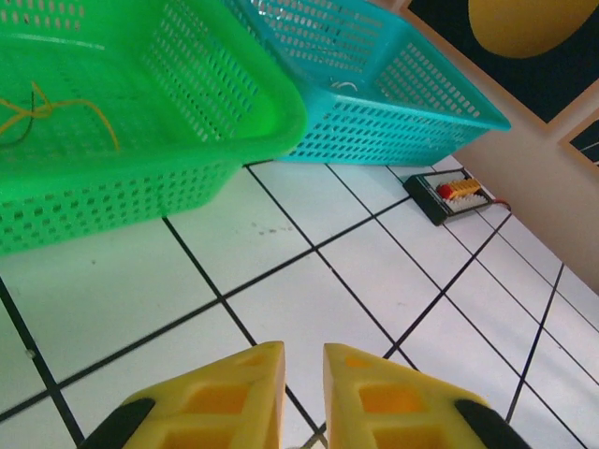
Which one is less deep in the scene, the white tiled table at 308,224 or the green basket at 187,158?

The green basket sits closer.

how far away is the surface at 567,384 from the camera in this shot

About 0.358 m.

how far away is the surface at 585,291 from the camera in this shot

The camera is 0.514 m from the surface at 585,291.

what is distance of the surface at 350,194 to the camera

0.388 m or so.

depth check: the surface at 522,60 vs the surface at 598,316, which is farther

The surface at 522,60 sits farther back.

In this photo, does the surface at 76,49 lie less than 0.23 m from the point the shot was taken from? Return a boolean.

False

